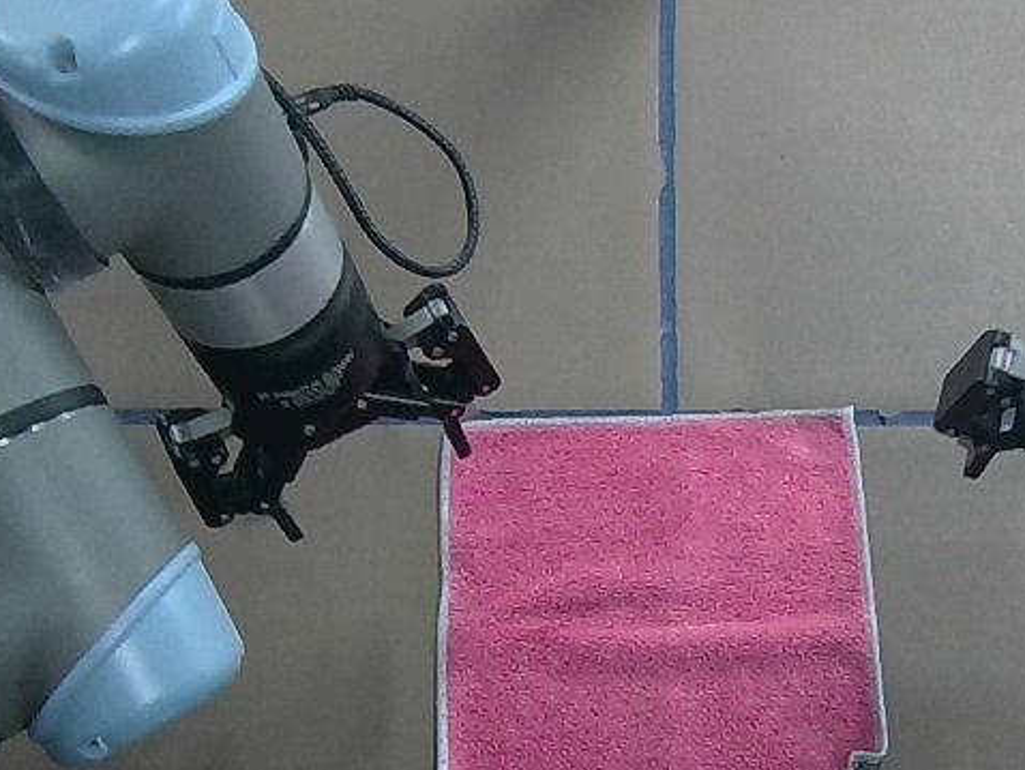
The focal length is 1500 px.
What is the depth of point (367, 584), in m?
0.858
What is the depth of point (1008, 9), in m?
1.013
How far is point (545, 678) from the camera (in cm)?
83.8
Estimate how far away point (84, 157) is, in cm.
47.8
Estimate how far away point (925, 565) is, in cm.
86.3
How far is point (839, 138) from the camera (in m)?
0.975
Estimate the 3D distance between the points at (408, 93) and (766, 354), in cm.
30.2
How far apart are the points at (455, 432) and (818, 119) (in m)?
0.390
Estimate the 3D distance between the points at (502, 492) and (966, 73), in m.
0.420
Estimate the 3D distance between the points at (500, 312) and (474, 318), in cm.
1.6
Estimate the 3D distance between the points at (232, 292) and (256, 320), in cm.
2.1
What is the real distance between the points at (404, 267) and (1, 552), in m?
0.493
